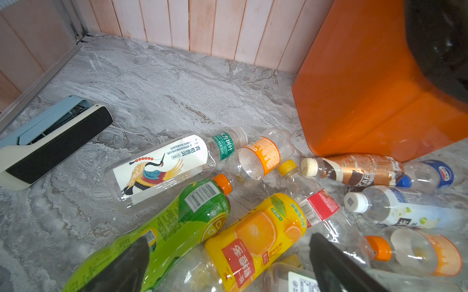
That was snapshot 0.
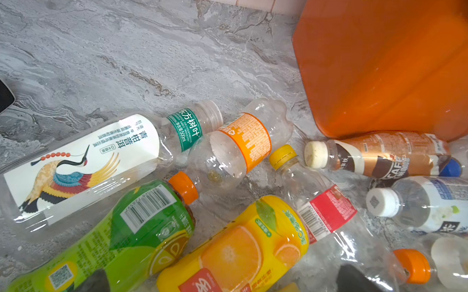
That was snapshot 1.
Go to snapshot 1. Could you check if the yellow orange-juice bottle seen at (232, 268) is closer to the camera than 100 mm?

No

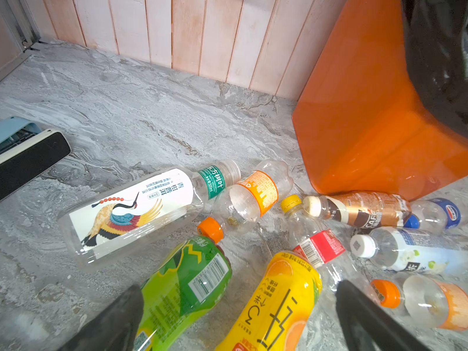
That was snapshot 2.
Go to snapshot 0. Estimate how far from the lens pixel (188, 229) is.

~178 mm

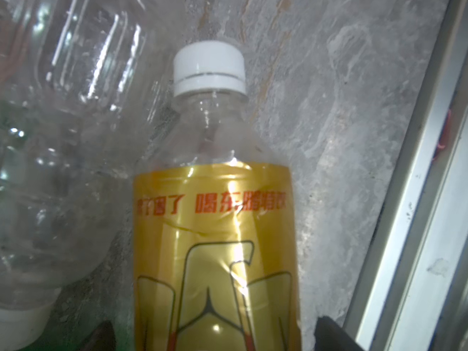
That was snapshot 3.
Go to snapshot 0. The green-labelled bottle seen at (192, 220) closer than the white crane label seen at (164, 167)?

Yes

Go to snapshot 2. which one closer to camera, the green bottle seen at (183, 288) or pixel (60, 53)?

The green bottle seen at (183, 288)

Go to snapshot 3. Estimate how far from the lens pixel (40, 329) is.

~97 mm

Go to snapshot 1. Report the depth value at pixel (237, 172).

~232 mm

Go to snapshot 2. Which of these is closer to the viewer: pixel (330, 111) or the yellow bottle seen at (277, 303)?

The yellow bottle seen at (277, 303)

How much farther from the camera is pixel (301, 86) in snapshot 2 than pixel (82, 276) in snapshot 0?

397 mm

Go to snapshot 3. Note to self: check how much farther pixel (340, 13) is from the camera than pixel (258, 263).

~68 mm

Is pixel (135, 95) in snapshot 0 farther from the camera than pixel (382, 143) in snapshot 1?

Yes

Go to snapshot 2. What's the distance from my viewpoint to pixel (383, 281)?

~249 mm

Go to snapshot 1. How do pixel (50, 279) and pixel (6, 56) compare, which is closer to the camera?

Pixel (50, 279)

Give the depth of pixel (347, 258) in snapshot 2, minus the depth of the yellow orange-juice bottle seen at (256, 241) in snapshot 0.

45 mm

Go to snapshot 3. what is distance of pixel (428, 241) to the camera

~138 mm

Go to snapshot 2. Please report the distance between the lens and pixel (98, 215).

~188 mm

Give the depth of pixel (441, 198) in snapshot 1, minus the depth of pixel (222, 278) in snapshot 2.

69 mm

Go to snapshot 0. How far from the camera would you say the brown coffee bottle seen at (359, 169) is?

~283 mm

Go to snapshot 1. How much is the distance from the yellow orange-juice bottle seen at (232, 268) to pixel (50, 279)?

~123 mm

